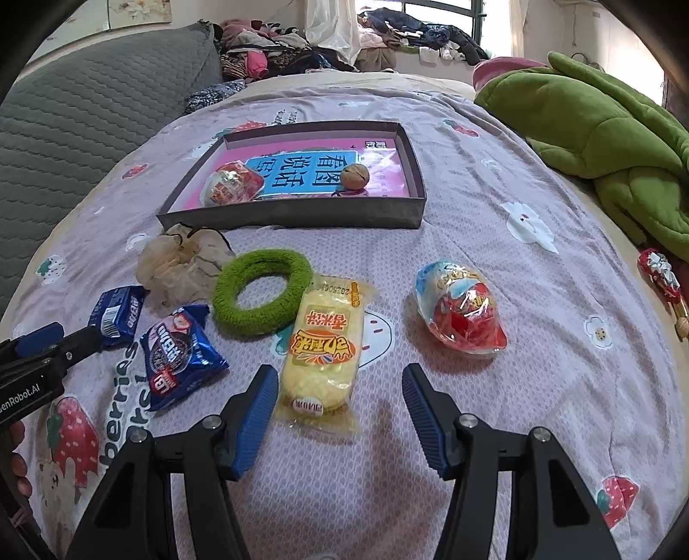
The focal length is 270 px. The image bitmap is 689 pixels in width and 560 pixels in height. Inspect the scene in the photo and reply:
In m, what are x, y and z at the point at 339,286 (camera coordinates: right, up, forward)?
(-0.002, 0.009, 0.165)

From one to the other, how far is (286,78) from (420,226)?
56.34 inches

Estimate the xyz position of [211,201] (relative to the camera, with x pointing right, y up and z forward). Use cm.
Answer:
(-13.8, 10.6, 24.2)

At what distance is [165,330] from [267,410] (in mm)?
112

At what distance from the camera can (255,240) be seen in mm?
241

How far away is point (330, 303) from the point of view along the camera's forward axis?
158mm

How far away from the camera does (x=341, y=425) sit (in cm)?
13.5

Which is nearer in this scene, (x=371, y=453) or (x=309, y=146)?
(x=371, y=453)

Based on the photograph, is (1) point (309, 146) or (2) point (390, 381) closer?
(2) point (390, 381)

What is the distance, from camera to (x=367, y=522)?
3.99 inches

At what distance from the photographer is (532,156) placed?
1.091 feet

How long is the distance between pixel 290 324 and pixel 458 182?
275 mm

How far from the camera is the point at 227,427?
0.074m

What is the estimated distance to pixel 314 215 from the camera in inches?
9.63

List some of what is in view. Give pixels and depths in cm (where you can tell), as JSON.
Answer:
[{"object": "dark tray", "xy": [302, 213], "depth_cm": 24.4}, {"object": "green ring scrunchie", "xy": [263, 291]}, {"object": "walnut", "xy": [355, 175], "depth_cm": 26.3}, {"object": "green blanket", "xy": [603, 125]}, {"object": "yellow cake pack", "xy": [323, 347], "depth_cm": 14.0}, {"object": "small red wrapped trinket", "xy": [661, 276]}]

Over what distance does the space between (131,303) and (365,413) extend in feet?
0.735

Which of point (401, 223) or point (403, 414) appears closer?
point (403, 414)

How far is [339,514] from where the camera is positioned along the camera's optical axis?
0.342ft
